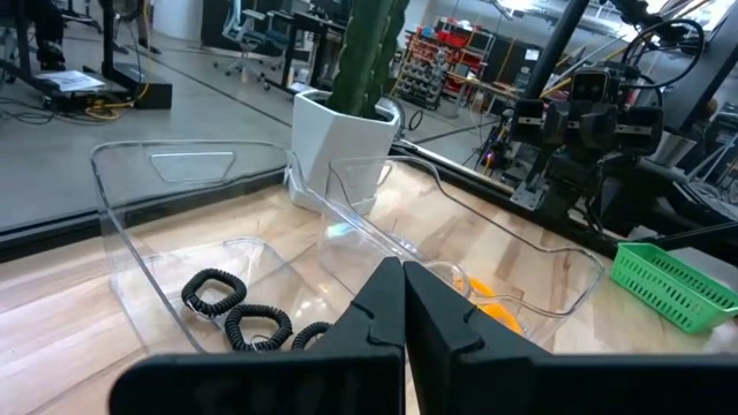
| the surface at (533, 96) z distance from camera | 58.1 centimeters |
| distance camera to the surface at (482, 339) | 6.2 centimeters |
| the surface at (332, 197) depth from viewpoint | 45.3 centimeters |
| 3D dist the surface at (549, 268) to the surface at (533, 96) | 29.7 centimeters |
